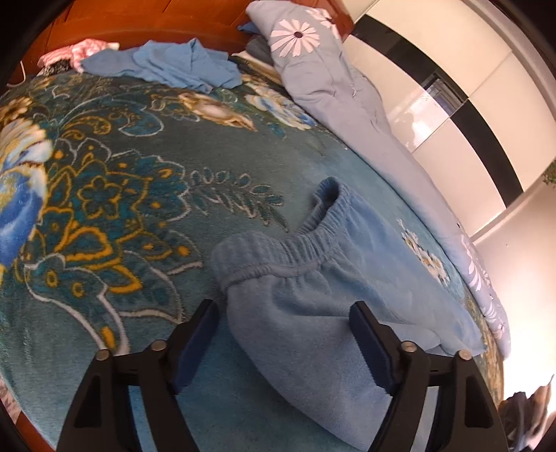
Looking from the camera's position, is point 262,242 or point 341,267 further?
point 341,267

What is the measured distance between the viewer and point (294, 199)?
22.5 centimetres

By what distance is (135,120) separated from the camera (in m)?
0.164

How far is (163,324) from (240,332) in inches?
1.67

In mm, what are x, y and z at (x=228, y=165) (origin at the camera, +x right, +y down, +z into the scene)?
(-53, -80, 201)

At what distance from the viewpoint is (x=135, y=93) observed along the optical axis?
0.601ft

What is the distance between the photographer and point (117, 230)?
0.105 meters

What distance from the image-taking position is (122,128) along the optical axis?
14.8 cm

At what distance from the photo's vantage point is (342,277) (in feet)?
0.536

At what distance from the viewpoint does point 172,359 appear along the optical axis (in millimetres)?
64

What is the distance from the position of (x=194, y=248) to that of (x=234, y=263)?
0.034 meters

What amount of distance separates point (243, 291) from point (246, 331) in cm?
2.2

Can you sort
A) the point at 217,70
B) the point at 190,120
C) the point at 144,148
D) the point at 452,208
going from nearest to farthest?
the point at 144,148 → the point at 190,120 → the point at 217,70 → the point at 452,208

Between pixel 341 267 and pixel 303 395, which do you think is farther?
pixel 341 267

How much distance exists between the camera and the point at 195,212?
14.8 cm

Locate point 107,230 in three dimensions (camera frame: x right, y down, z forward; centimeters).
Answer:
(-10.8, -0.9, 10.0)

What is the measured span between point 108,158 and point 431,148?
6.424 ft

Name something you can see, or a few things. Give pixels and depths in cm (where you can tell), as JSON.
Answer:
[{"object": "glossy white wardrobe", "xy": [451, 87]}, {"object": "light blue fleece trousers", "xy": [312, 313], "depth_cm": 12.8}, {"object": "teal bed blanket", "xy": [121, 208], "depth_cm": 11.3}, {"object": "pale blue quilt", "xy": [312, 70], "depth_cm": 42.5}, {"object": "crumpled blue garment", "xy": [166, 66]}, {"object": "pink-and-white cloth", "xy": [83, 50]}]
